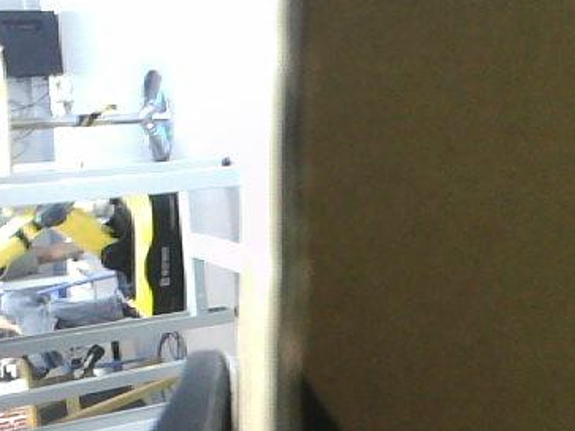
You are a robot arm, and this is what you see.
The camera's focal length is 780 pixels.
> Which lies at a shorter distance from the camera: the spot at pixel (16, 7) or the spot at pixel (190, 409)?
a: the spot at pixel (190, 409) b: the spot at pixel (16, 7)
a
> Let me check the distance from the spot at pixel (186, 411) to the spot at pixel (57, 24).
a: 425.1 cm b: 232.5 cm
a
> How much distance separates the camera from the spot at pixel (186, 411)?
a: 17.6 cm b: 9.6 cm c: 59.1 cm d: 32.3 cm
b
> how far the spot at pixel (194, 371) from the spot at pixel (190, 409)
a: 1.0 cm b: 2.0 cm
a
> What's the distance from my viewpoint to the spot at pixel (194, 371)?
a: 10.5 cm b: 15.7 cm
a
> Distance of the spot at pixel (57, 24) from camera < 200 cm?
a: No b: Yes
a
